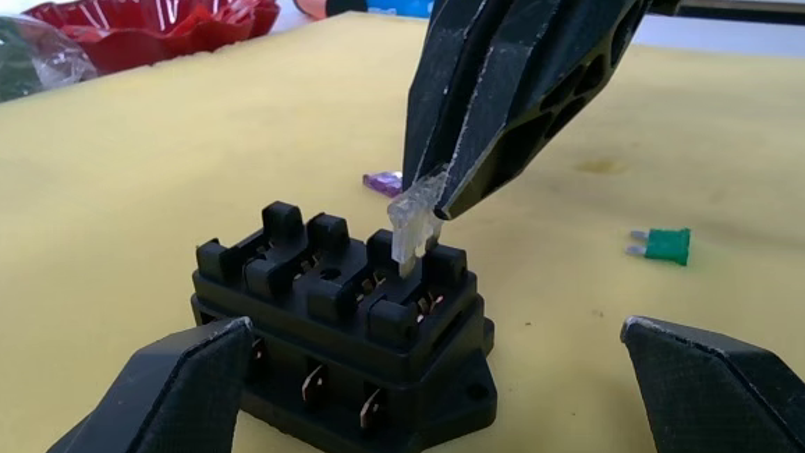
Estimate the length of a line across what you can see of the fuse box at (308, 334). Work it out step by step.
Actual span ≈ 7.5 cm
Opposite edges: (192, 303), (493, 384)
Apparent span = √((493 − 192)² + (384 − 303)²) = 312 px
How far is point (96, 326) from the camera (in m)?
0.17
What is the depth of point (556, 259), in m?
0.19
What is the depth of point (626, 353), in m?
0.15
